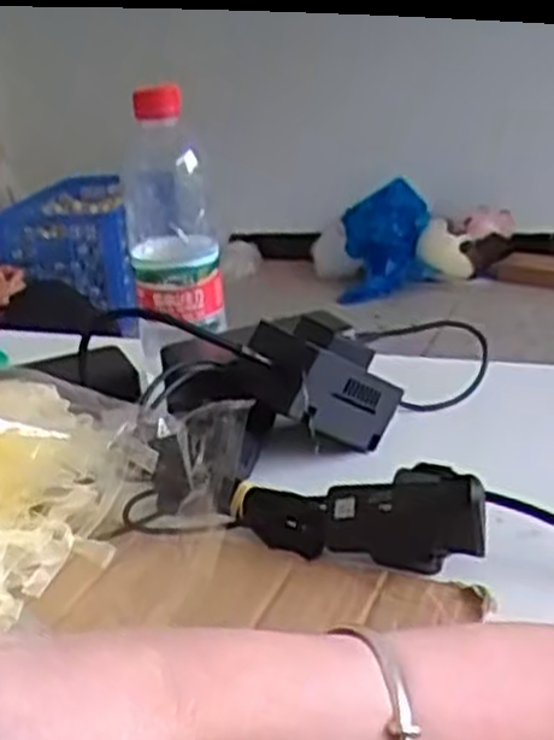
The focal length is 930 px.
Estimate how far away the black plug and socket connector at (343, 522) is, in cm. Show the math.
Opposite edges: (234, 518), (485, 518)
Physical size ≈ 12.2 cm
Size in pixels = 485 − 234 = 251 px
Distance from the camera = focal length × physical size / size in pixels = 930 × 12.2 / 251 = 45.2 cm
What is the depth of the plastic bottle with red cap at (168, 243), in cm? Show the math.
Opposite edges: (147, 85), (179, 340)
Physical size ≈ 17.2 cm
Size in pixels = √((179 − 147)² + (340 − 85)²) = 257 px
Distance from the camera = focal length × physical size / size in pixels = 930 × 17.2 / 257 = 62.2 cm
